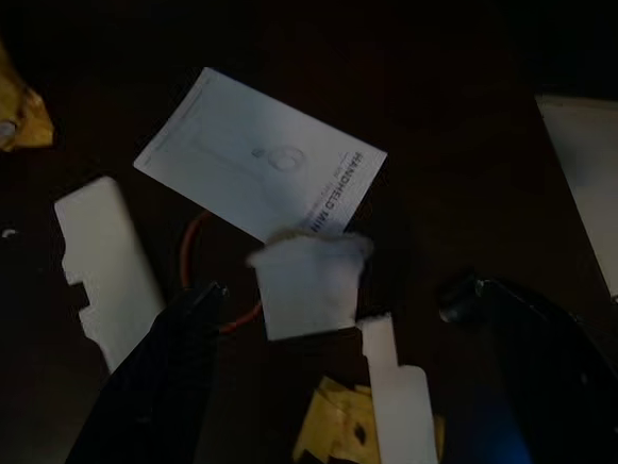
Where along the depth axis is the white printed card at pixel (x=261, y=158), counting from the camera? Around 0.196 meters
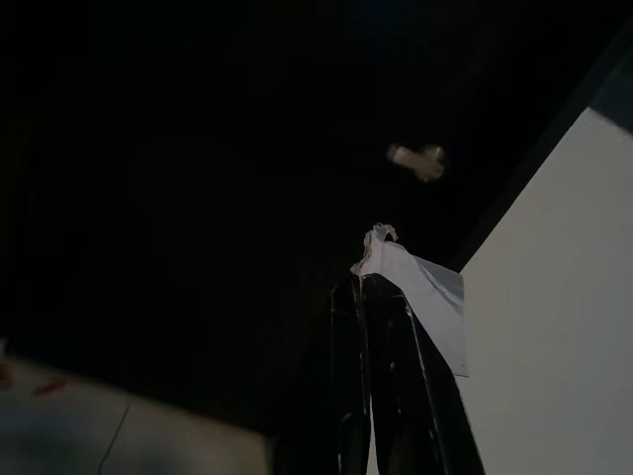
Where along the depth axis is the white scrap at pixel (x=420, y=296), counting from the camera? Around 0.134 meters
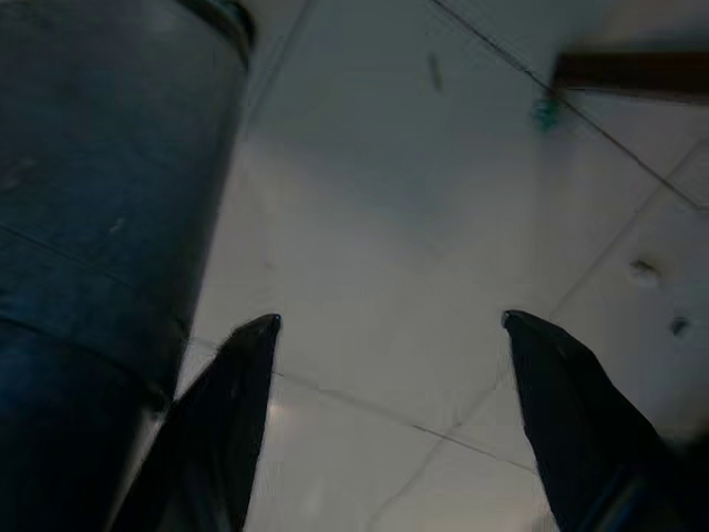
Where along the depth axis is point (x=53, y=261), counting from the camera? Around 0.078 meters
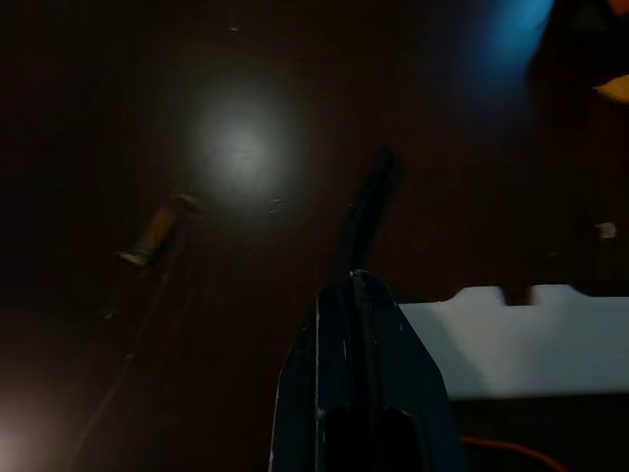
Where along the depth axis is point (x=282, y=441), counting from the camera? Around 0.062 meters
